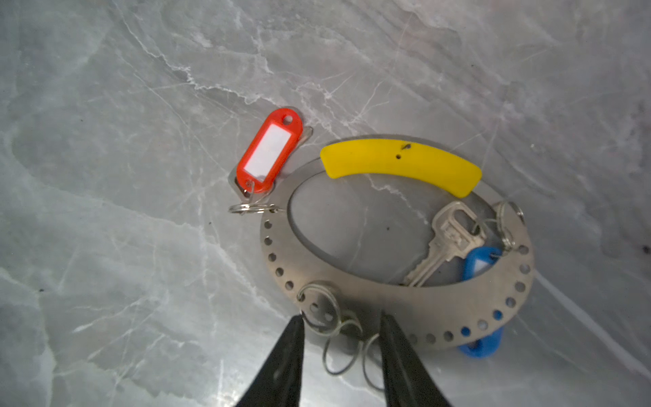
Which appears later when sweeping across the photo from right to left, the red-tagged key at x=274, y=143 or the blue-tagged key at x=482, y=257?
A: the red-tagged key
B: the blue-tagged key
A
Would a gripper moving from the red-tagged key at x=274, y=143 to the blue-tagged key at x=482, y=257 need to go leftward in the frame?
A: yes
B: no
B
